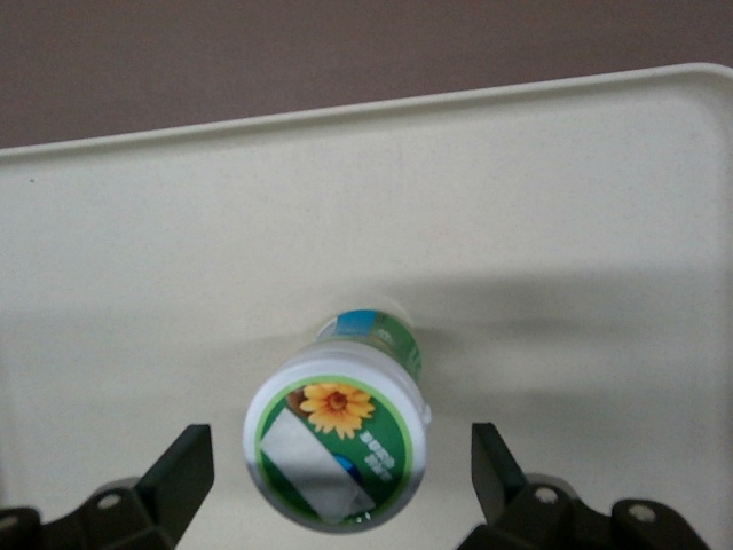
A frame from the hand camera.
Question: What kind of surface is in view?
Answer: It is a pale, off-white tray with a raised rim.

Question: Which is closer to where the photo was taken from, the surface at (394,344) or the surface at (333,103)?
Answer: the surface at (394,344)

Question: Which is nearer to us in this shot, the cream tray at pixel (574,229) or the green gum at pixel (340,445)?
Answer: the green gum

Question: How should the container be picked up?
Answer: Grip it gently by its sides.

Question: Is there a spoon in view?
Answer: No, there is no spoon in view.

